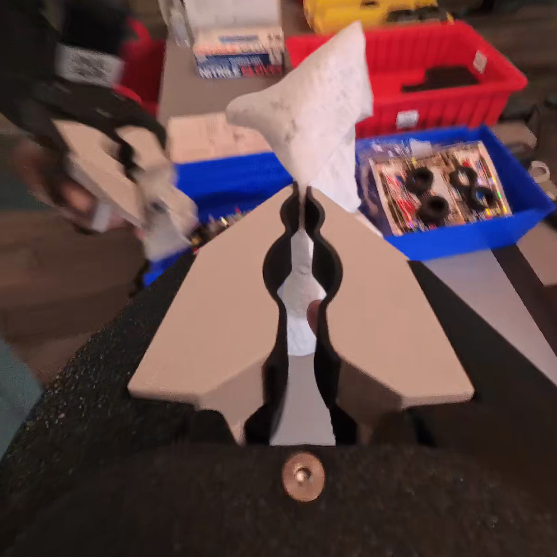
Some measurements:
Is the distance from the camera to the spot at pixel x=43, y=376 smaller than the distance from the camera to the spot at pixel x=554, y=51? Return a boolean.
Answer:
true
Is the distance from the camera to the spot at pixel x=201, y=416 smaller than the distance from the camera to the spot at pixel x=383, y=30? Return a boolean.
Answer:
true
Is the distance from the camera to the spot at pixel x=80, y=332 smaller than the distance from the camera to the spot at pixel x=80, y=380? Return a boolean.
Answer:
false
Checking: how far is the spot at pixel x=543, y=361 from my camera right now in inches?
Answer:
approx. 19.3 inches
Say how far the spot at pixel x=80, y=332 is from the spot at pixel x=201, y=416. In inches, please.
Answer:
approx. 59.1 inches
